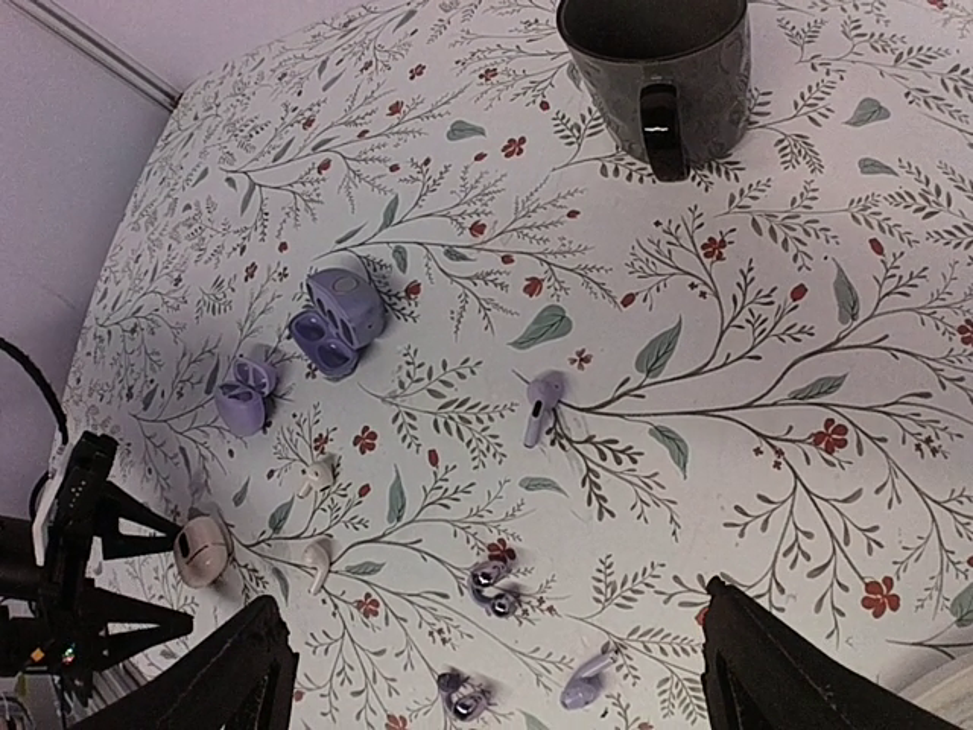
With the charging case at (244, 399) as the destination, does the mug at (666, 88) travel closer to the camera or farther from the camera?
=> Farther
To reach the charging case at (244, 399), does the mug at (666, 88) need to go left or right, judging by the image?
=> Left
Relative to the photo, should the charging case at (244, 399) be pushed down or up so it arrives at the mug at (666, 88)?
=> Up
